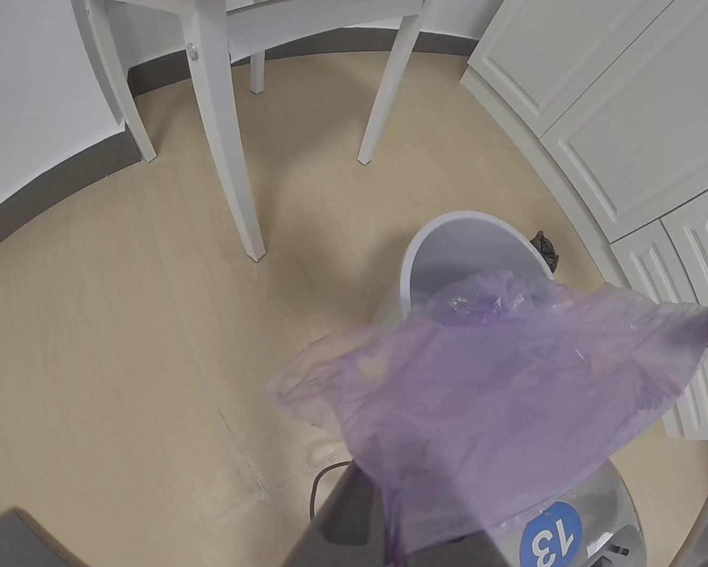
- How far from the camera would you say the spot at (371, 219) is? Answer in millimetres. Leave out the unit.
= 573
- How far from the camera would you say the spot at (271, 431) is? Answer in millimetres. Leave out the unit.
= 404
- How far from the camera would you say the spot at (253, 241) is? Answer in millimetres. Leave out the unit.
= 431
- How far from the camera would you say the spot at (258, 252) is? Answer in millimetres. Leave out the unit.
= 472
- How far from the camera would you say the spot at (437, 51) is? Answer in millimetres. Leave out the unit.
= 919
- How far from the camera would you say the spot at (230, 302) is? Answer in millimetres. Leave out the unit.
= 463
